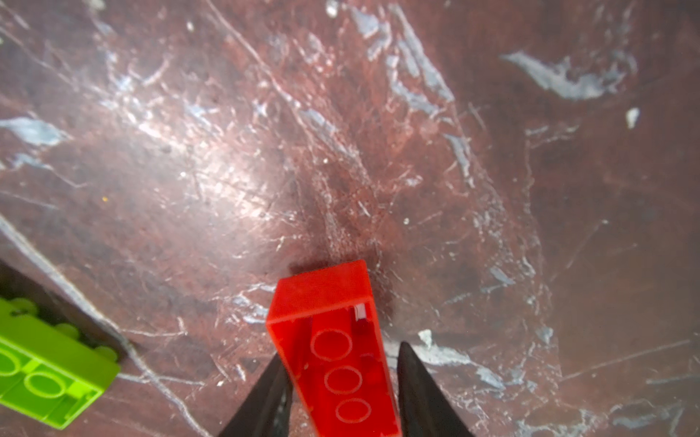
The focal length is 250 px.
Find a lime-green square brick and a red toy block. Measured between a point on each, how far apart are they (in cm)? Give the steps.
Lime-green square brick: at (54, 375), depth ≈ 9.0 cm
Red toy block: at (322, 323), depth ≈ 7.6 cm
Difference across the image ≈ 10.3 cm
Depth difference = 9.0 − 7.6 = 1.4 cm
Straight-line distance = √(difference across the image² + depth difference²) = √(10.3² + 1.4²) = 10.4 cm
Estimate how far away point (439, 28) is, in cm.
6.7
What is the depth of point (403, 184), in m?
0.082
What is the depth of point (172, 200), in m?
0.081
